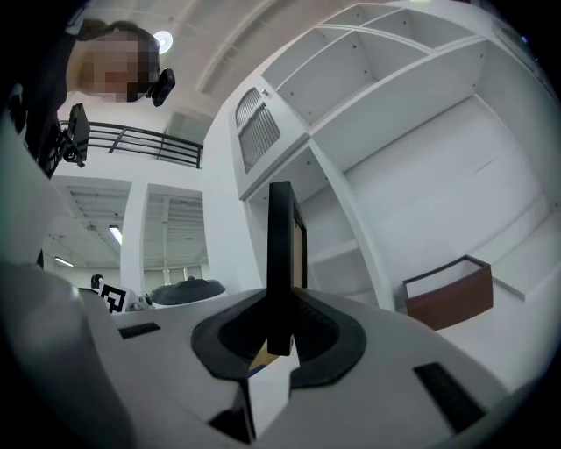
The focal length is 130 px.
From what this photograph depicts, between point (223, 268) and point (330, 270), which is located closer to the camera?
point (330, 270)

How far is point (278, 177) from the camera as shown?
362 millimetres

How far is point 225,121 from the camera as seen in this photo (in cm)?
142.0

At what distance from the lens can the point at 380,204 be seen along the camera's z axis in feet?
1.204

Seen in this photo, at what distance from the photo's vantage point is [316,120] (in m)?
0.521

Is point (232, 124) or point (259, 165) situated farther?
point (232, 124)

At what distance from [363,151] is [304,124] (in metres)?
0.208

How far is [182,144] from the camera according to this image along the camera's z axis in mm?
2046

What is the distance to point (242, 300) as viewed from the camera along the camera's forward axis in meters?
0.080

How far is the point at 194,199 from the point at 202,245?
2.851 m

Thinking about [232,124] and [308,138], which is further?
[232,124]

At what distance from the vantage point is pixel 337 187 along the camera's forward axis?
232 mm

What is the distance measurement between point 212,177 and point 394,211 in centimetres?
176.1

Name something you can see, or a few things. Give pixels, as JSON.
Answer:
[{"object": "brown box", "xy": [446, 295]}]

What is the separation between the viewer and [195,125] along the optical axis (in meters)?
2.505

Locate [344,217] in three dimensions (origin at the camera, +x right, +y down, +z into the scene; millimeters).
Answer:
(218, -20, 435)

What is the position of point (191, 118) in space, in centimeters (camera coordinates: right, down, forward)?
(-229.8, -265.2, 242.1)

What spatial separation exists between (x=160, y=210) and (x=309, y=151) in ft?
9.003
